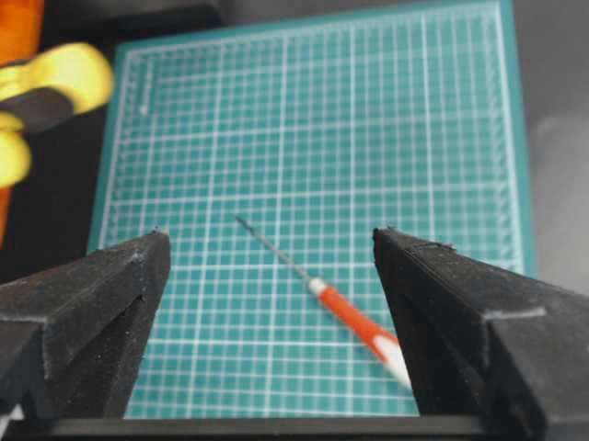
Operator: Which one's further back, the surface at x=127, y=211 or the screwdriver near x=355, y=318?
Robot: The more distant is the surface at x=127, y=211.
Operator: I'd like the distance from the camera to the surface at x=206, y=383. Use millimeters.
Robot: 374 millimeters or so.
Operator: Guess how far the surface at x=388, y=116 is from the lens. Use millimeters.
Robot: I'd estimate 407 millimeters.
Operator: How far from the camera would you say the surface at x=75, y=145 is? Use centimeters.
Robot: I'd estimate 46.3 centimeters.
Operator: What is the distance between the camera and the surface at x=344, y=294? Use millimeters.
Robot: Maybe 373 millimeters.
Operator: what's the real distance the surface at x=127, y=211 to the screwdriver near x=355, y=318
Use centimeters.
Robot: Close to 19.0 centimeters.
